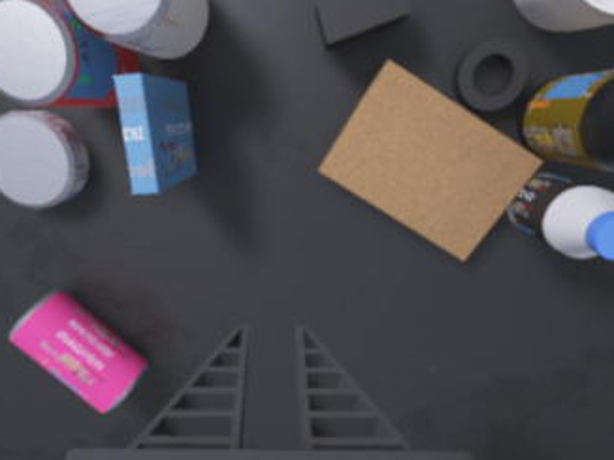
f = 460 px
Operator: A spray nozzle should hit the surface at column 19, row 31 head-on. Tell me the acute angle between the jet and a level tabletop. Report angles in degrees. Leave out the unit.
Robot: 90
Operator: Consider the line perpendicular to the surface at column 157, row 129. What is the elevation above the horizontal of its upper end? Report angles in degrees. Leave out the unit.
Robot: 1
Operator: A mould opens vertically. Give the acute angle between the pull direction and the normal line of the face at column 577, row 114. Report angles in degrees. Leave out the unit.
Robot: 90
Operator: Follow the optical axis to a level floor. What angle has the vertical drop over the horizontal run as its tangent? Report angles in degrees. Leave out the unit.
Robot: 76
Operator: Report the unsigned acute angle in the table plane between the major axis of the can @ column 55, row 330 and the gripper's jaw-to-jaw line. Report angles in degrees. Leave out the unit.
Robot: 43
